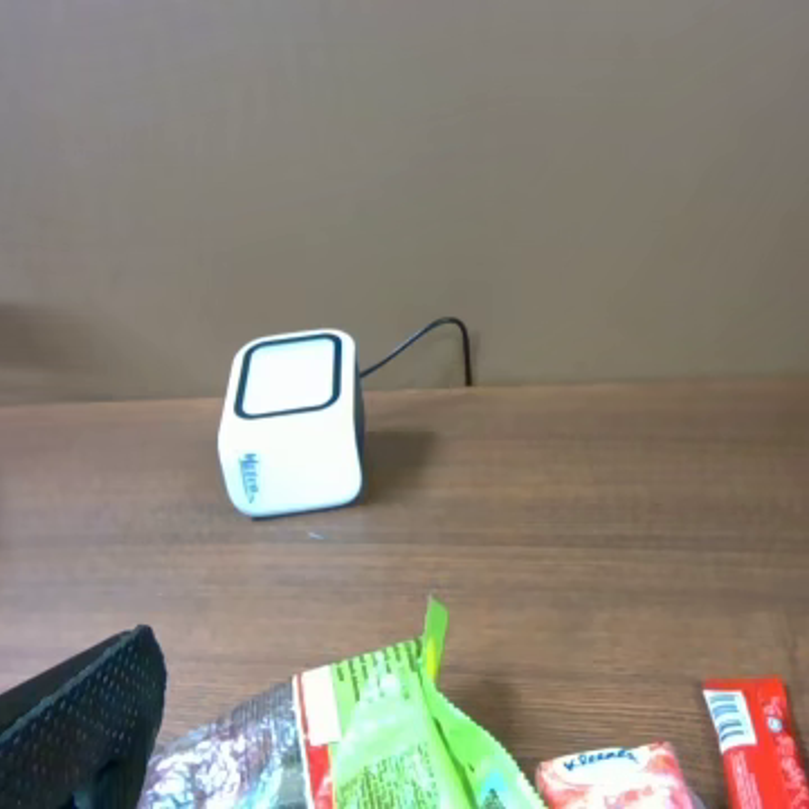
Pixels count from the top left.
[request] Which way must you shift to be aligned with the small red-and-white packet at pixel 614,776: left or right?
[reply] right
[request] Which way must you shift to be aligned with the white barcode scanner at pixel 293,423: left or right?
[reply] left
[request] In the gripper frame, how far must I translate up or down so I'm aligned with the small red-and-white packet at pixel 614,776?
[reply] 159 millimeters down
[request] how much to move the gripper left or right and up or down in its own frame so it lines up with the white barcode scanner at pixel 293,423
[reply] 146 millimeters left, 138 millimeters down
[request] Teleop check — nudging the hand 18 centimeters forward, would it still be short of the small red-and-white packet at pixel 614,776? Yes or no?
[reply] no
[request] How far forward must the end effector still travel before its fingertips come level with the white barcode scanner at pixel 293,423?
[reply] 352 millimeters
